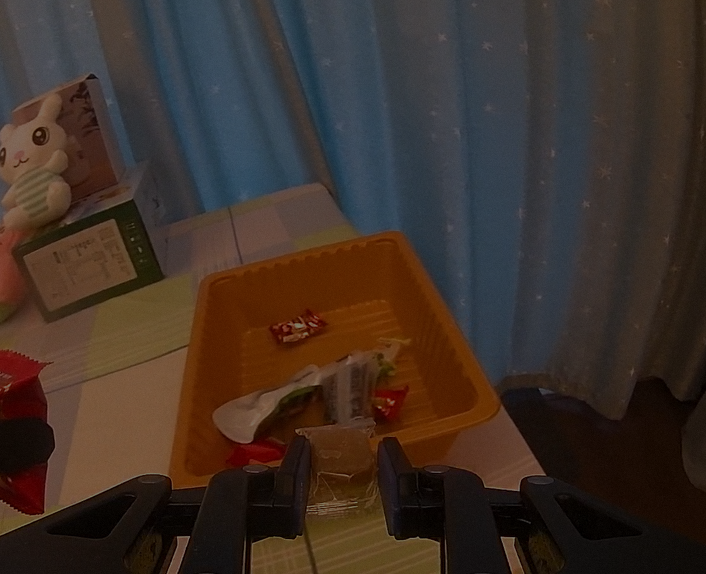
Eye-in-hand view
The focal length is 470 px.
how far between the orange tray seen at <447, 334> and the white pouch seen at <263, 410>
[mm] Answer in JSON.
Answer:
{"answer_mm": 149}
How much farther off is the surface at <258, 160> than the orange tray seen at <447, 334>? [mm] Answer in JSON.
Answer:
{"answer_mm": 593}
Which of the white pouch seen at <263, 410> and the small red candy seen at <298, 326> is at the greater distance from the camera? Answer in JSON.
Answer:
{"answer": "small red candy"}
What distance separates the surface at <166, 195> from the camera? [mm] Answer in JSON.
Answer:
{"answer_mm": 845}
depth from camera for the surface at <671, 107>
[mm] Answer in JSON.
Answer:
{"answer_mm": 731}
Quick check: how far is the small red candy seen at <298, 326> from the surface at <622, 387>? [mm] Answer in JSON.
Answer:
{"answer_mm": 1040}
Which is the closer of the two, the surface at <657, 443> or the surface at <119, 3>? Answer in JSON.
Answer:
{"answer": "surface at <119, 3>"}
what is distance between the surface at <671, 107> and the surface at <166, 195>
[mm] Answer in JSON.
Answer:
{"answer_mm": 994}
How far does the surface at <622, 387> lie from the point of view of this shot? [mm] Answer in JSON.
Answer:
{"answer_mm": 1118}
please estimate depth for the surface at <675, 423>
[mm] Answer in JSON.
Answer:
{"answer_mm": 1123}
